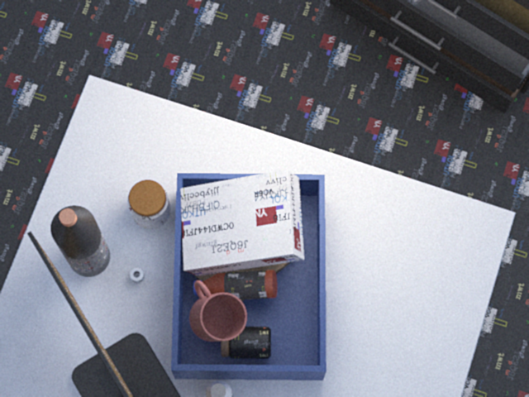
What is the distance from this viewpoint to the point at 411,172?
142.26 inches

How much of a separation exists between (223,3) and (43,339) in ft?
4.98

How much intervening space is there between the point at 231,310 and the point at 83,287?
1.058ft

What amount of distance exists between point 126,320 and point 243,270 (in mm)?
262

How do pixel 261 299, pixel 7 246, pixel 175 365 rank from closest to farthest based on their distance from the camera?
pixel 175 365 < pixel 261 299 < pixel 7 246

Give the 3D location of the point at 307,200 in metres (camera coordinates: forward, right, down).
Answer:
(2.644, 0.091, 0.004)

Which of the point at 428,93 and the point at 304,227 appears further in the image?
the point at 428,93

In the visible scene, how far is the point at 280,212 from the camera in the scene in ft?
7.97

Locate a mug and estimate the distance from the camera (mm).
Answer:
[216,315], 2497 mm

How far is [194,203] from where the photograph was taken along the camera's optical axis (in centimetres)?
250.7

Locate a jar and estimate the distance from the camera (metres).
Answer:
[149,204], 2.539 metres

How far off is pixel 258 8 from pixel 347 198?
1259 mm

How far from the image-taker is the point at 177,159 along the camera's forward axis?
2672 millimetres

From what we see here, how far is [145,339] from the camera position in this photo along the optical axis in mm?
2553

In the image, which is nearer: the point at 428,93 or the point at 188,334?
the point at 188,334

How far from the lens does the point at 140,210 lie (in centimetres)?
253.5

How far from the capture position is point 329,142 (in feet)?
11.94

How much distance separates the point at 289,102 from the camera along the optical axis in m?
3.67

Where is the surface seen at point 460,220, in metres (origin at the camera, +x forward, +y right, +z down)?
(2.636, 0.412, 0.046)
